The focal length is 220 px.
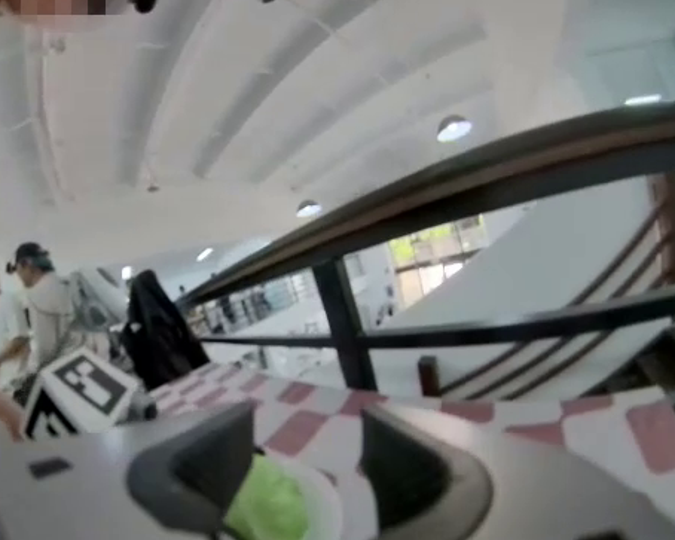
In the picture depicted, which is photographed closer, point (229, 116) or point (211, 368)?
point (211, 368)

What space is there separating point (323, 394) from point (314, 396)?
0.051 ft

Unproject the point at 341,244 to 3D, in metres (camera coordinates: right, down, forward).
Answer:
(0.006, -0.041, 0.361)

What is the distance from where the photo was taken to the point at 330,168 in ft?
18.812

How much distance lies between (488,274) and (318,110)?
409.5 centimetres

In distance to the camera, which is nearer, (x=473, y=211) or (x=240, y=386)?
(x=473, y=211)

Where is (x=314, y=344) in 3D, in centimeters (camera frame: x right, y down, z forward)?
(-4.9, 16.6, 48.1)

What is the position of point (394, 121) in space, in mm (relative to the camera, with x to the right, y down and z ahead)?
(1316, -3267, 4574)

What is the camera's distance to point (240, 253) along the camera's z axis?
213.85 inches

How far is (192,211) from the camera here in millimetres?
4058

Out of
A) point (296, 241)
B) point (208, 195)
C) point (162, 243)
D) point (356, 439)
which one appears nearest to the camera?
point (356, 439)

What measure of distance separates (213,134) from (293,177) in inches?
97.41

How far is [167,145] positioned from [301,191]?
12.152 feet

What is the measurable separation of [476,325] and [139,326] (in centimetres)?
93.3

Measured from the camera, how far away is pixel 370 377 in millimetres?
419

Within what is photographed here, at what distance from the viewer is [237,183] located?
4.857m

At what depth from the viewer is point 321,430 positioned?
252mm

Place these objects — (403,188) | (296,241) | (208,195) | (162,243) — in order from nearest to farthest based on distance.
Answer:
(403,188) < (296,241) < (162,243) < (208,195)

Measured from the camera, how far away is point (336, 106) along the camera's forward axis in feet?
12.875

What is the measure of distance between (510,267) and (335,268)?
1629 millimetres

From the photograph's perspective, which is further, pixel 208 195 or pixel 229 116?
pixel 208 195

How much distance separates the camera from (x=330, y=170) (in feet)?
19.064

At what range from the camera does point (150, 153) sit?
2.718 m
